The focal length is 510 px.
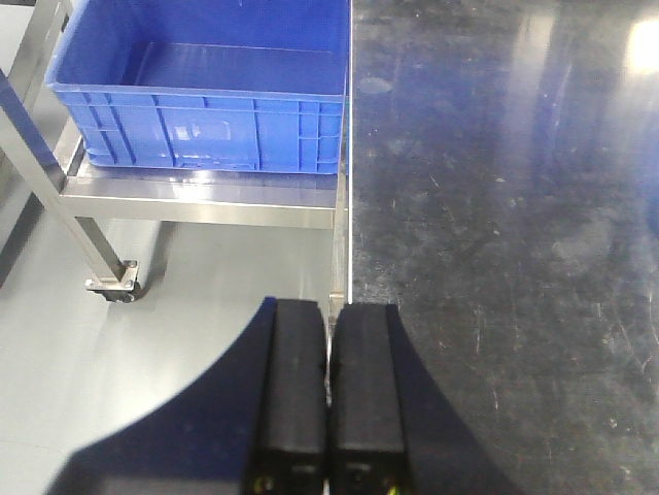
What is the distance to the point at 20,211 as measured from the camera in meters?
1.277

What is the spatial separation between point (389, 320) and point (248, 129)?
2.177ft

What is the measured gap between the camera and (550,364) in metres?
0.250

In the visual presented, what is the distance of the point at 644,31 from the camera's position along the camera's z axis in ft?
1.338

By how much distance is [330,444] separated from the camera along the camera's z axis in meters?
0.084

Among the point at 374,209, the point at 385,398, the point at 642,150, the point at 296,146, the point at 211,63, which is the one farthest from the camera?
the point at 211,63

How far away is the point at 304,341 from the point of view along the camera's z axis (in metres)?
0.104

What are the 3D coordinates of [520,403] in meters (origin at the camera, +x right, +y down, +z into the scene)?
(0.094, 0.084, 0.239)

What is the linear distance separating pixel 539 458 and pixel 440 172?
162 millimetres

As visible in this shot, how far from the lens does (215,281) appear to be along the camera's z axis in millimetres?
1174

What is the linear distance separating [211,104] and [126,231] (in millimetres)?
654

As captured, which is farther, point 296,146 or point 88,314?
point 88,314

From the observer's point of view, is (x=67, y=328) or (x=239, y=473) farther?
(x=67, y=328)

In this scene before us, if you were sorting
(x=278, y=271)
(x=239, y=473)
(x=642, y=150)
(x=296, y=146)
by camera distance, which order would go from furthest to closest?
(x=278, y=271) → (x=296, y=146) → (x=642, y=150) → (x=239, y=473)

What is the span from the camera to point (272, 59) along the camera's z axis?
98.9 centimetres

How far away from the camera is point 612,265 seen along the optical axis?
28.3cm

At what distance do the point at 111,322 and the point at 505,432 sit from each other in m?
1.034

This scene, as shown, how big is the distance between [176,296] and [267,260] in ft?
0.718

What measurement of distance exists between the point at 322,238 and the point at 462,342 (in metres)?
0.991

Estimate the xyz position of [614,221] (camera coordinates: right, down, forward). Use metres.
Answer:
(0.172, -0.001, 0.299)

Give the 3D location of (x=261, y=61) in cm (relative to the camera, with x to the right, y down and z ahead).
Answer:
(-10.7, -31.1, 98.4)

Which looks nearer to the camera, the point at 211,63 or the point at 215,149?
the point at 215,149

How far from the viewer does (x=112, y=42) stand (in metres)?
0.872
